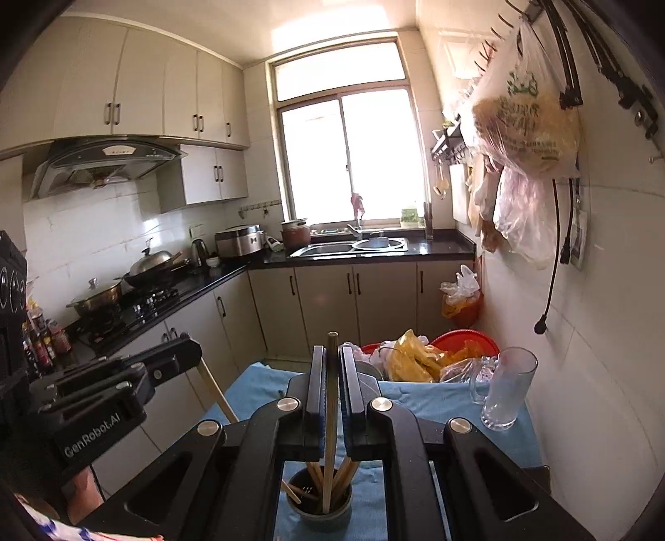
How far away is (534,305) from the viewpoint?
0.56m

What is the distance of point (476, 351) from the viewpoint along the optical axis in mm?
792

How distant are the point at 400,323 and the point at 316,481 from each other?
1320 mm

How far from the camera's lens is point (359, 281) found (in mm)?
1478

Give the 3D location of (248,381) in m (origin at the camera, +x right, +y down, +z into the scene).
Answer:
(-0.209, 0.245, 0.615)

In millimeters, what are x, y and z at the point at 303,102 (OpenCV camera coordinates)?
(-206, -1557, 1740)

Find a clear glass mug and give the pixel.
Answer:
[505,389]

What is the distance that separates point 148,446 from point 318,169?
2.19m

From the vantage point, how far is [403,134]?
163.8cm

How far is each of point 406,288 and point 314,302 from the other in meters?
0.58

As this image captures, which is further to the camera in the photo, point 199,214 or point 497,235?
point 199,214

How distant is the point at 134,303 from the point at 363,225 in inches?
65.85

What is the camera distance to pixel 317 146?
187.3 cm

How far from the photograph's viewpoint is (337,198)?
198.8 centimetres

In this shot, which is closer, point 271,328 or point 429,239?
point 429,239

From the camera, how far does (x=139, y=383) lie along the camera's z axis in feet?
0.29

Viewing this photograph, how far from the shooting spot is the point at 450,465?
0.184 ft

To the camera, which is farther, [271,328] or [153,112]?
[271,328]
